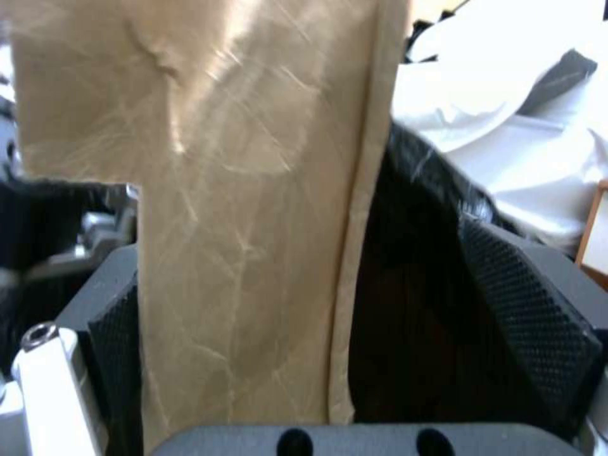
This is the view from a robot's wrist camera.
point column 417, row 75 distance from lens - 62 cm
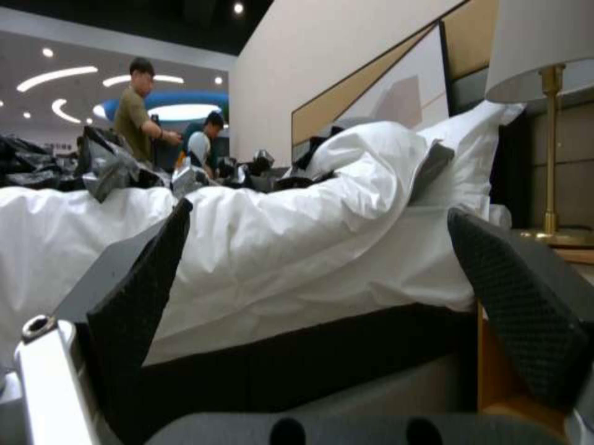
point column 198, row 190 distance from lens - 60 cm
